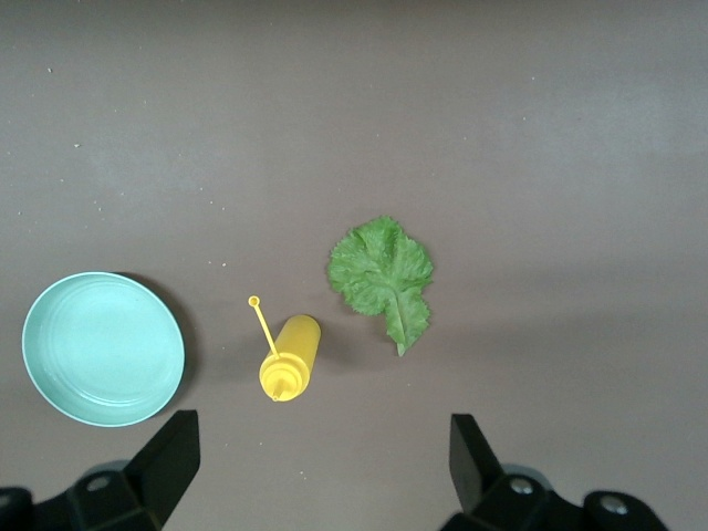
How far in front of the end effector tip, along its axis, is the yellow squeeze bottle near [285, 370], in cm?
~22.5 cm
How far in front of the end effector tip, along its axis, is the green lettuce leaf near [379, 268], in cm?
~36.2 cm
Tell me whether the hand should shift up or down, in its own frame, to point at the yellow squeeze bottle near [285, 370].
Down
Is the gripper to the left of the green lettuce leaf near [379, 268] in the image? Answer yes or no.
Yes
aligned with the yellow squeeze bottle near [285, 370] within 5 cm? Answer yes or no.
No
